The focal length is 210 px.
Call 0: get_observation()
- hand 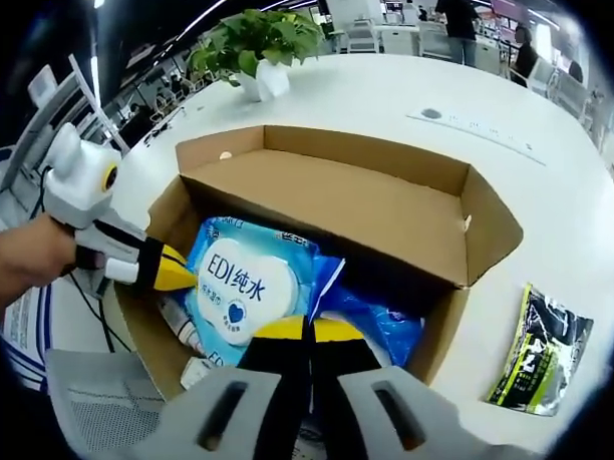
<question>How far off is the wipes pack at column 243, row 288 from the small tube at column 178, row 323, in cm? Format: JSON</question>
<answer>{"result_cm": 11.2}</answer>
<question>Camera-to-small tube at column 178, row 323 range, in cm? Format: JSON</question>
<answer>{"result_cm": 17.5}</answer>
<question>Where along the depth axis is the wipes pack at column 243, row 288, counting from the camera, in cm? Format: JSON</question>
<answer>{"result_cm": 14.0}</answer>
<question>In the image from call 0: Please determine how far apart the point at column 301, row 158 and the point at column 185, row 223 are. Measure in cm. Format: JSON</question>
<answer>{"result_cm": 17.7}</answer>
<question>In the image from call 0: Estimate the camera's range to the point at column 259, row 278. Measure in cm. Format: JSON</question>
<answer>{"result_cm": 13.8}</answer>
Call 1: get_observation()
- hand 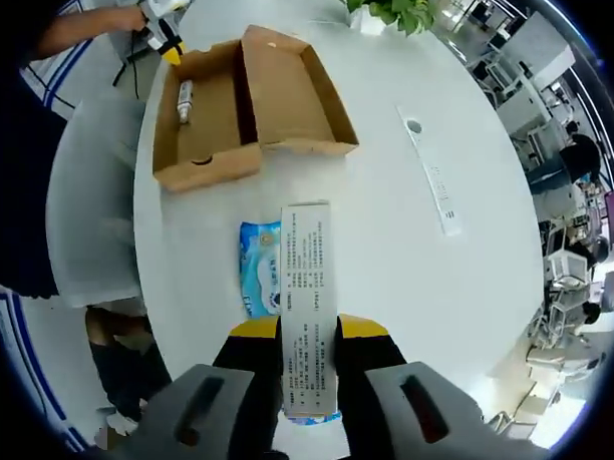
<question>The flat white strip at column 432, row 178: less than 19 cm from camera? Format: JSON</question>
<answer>{"result": false}</answer>
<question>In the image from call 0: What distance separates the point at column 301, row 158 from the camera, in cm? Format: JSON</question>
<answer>{"result_cm": 26.6}</answer>
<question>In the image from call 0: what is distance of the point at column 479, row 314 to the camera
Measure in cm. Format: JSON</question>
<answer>{"result_cm": 13.0}</answer>
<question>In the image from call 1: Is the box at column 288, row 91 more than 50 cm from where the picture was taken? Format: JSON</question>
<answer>{"result": false}</answer>
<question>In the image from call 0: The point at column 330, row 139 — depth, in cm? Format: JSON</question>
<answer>{"result_cm": 25.2}</answer>
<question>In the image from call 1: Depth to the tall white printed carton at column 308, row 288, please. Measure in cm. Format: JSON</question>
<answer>{"result_cm": 9.9}</answer>
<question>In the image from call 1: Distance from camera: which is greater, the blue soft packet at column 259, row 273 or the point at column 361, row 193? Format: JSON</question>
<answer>{"result": "point at column 361, row 193"}</answer>
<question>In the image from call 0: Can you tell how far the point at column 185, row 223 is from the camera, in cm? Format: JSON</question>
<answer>{"result_cm": 24.6}</answer>
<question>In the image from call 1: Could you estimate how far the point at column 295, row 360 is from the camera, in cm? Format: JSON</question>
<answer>{"result_cm": 8.8}</answer>
